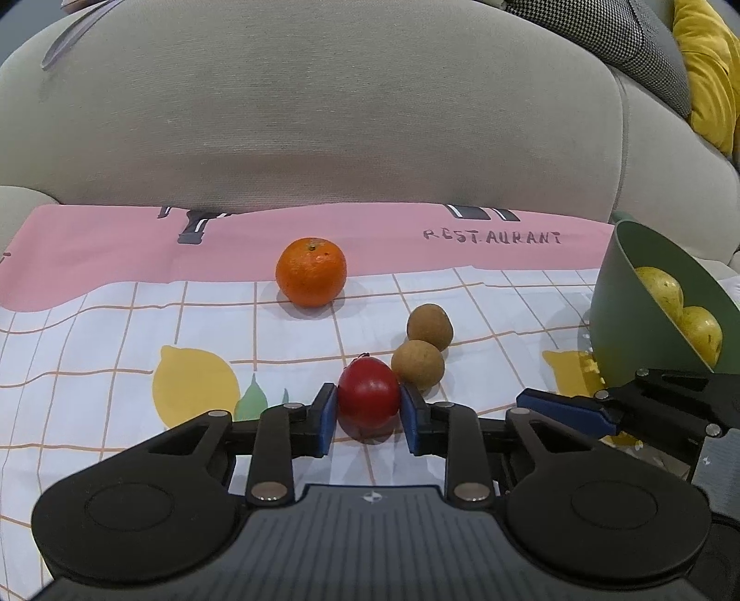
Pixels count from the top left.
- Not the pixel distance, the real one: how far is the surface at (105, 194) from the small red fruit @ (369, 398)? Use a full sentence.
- The Euclidean distance from the surface at (105, 194) to the small red fruit @ (369, 398) measures 35.1 centimeters.
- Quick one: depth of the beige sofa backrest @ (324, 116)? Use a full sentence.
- Seen from the camera, the beige sofa backrest @ (324, 116) lies at a depth of 29.3 centimeters.
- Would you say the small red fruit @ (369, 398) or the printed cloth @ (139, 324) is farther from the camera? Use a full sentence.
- Between the small red fruit @ (369, 398) and the printed cloth @ (139, 324), the more distant from the lens is the printed cloth.
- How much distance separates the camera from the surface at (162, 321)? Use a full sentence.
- From the viewpoint of this photo, the surface at (162, 321) is 18.4 centimeters away.
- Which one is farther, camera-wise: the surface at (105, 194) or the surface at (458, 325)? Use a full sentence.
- Of the surface at (105, 194) and the surface at (458, 325), the one farther from the camera is the surface at (105, 194).
